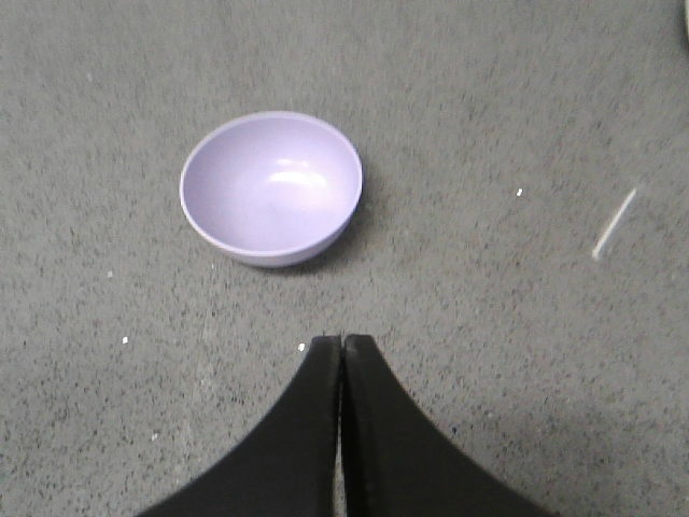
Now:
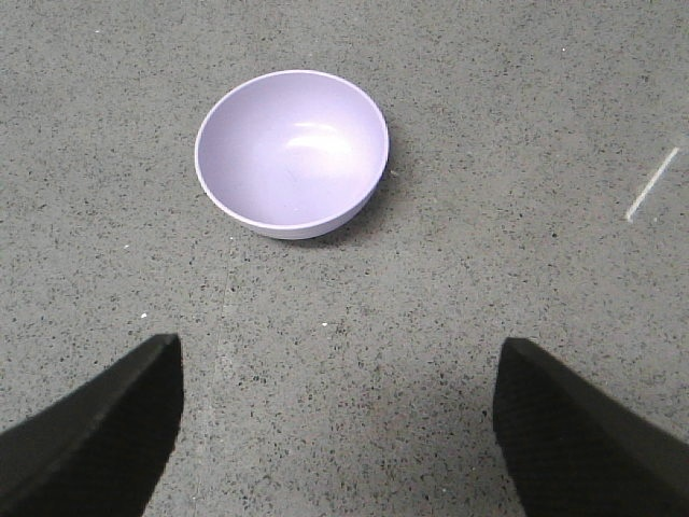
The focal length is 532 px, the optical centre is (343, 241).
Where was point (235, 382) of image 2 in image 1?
[213, 403]
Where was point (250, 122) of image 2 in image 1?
[233, 158]
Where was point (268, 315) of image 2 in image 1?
[247, 338]
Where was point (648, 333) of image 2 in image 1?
[606, 353]
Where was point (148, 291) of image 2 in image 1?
[130, 316]
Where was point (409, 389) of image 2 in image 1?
hidden
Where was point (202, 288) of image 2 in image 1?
[183, 313]
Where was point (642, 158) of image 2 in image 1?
[595, 195]
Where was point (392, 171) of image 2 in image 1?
[366, 206]
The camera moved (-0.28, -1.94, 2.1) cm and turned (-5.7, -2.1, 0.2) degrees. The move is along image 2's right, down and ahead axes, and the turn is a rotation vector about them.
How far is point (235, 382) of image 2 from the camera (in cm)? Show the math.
Same point in image 1: (213, 403)
Lens distortion: small
Without the rotation = (213, 403) rotated by (5.7, 2.1, -0.2) degrees = (237, 346)
Shift in y = 346 - 382 = -36 px
Pixels from centre = 346 - 241 = 105 px
Depth = (focal length · move down - pixels from centre · move ahead) / shift = (532 · (-1.94) - 105 · 2.1) / (-36) = (-1032.08 - 220.5) / (-36) = -1252.58 / (-36) = 34.8 cm
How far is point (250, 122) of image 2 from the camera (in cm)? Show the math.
Same point in image 1: (233, 158)
Lens distortion: small
Without the rotation = (233, 158) rotated by (5.7, 2.1, -0.2) degrees = (251, 104)
Shift in y = 104 - 122 = -18 px
Pixels from centre = 104 - 241 = -137 px
Depth = (focal length · move down - pixels from centre · move ahead) / shift = (532 · (-1.94) - (-137) · 2.1) / (-18) = (-1032.08 - (-287.7)) / (-18) = -744.38 / (-18) = 41.4 cm
